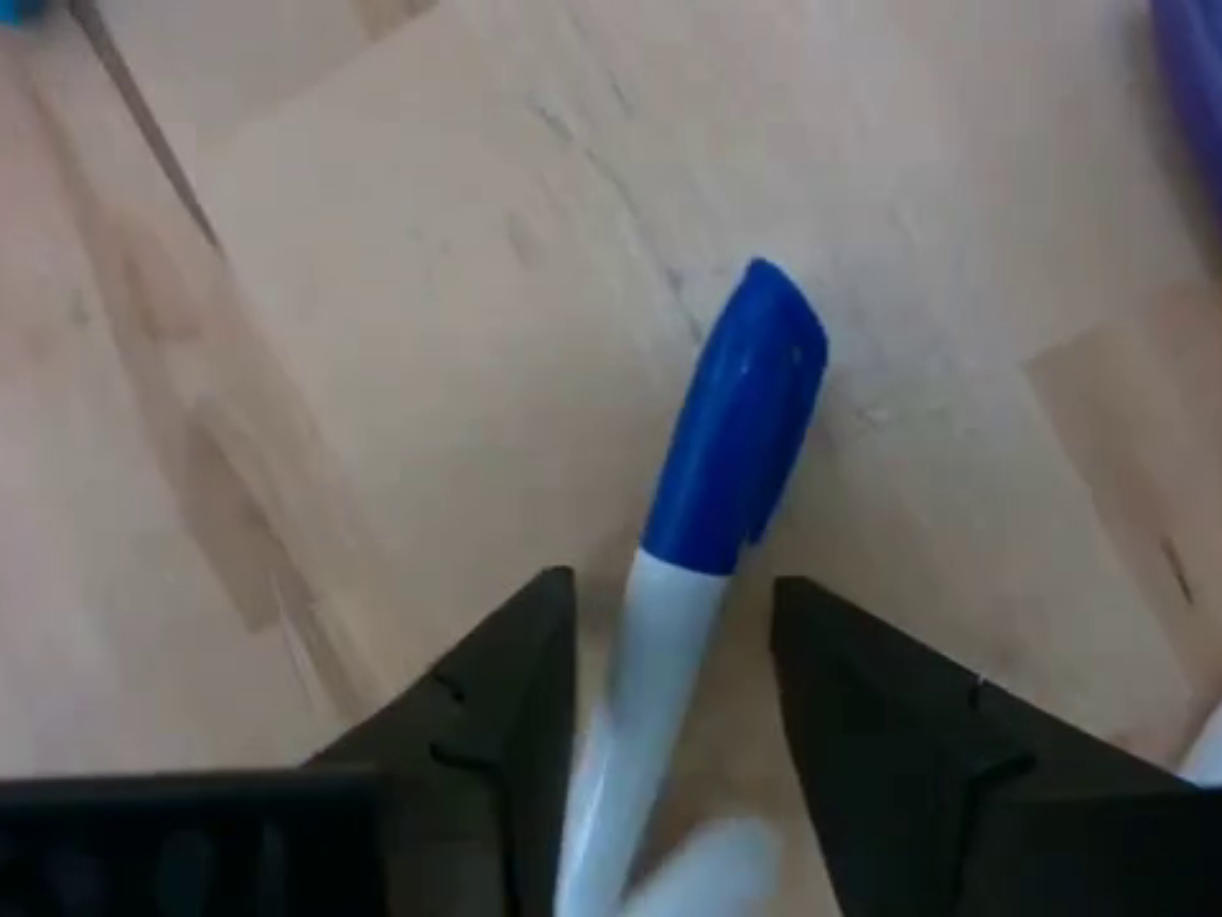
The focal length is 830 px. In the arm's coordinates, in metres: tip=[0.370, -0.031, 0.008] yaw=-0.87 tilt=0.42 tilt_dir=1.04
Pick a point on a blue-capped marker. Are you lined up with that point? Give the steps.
Blue-capped marker: pixel (752, 390)
Going straight down, the gripper lands at: (686, 609)
Gap right in the image: about 0.009 m
Gap up in the image: about 0.028 m
Image right, in the arm's axes = (cos(yaw), sin(yaw)) = (cos(-0.87), sin(-0.87)) = (0.645, -0.764)
Image up, in the arm's axes = (-sin(yaw), cos(yaw)) = (0.764, 0.645)
Move = gap right * image right + gap up * image up = 0.009 * (0.645, -0.764) + 0.028 * (0.764, 0.645) = (0.027, 0.011) m
Target = tip + move = (0.370, -0.031) + (0.027, 0.011) = (0.397, -0.020) m
Distance to move = sqrt(0.027^2 + 0.011^2) = 0.029 m
Lined up (within 0.02 m)? 0.029 >= 0.02, so no
